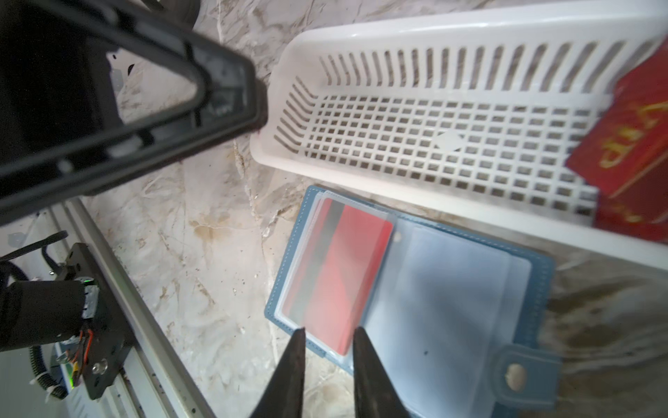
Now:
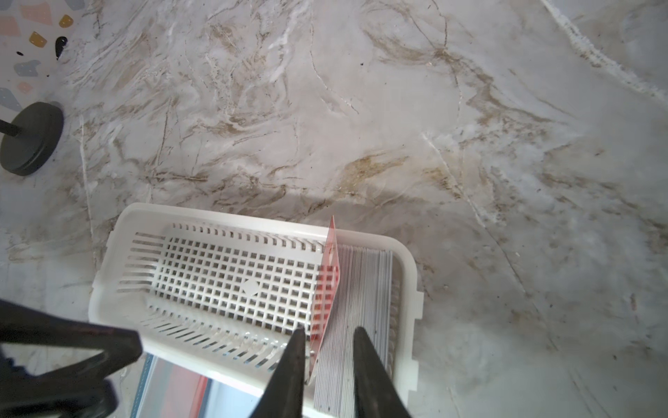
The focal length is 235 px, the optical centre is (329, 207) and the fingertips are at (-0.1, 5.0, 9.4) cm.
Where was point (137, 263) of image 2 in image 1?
[292, 116]
